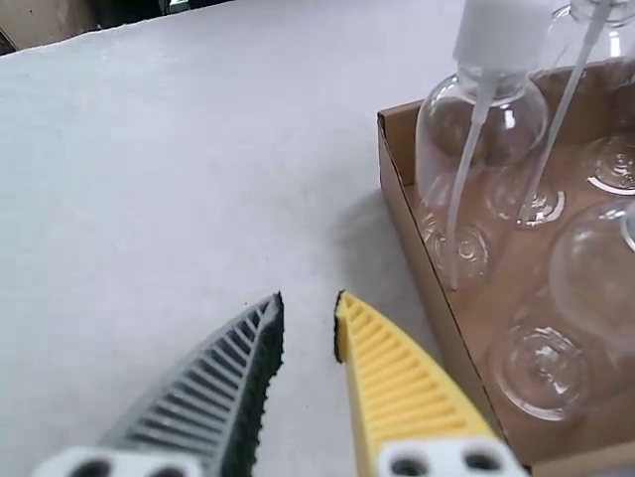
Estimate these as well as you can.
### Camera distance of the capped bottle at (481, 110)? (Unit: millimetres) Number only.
131

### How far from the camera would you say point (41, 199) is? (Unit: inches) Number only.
11.1

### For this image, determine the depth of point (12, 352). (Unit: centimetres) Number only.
22.2

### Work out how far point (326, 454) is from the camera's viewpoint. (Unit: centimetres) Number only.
17.7

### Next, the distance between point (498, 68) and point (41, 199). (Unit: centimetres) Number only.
27.7

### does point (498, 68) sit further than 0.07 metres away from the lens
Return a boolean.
True

